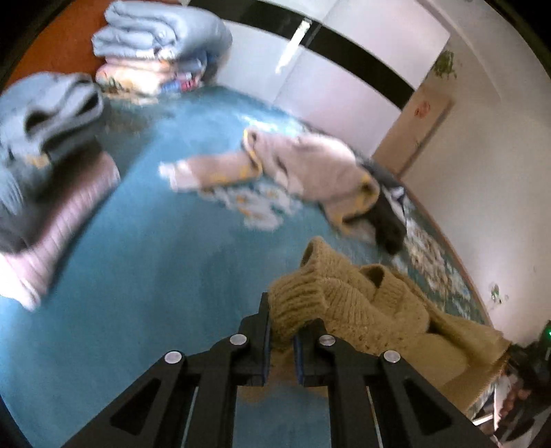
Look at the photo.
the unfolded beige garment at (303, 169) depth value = 47 centimeters
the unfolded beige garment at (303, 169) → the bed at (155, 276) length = 39 centimeters
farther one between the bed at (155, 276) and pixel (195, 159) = Pixel (195, 159)
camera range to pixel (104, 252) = 19 centimeters
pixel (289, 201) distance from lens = 43 centimeters
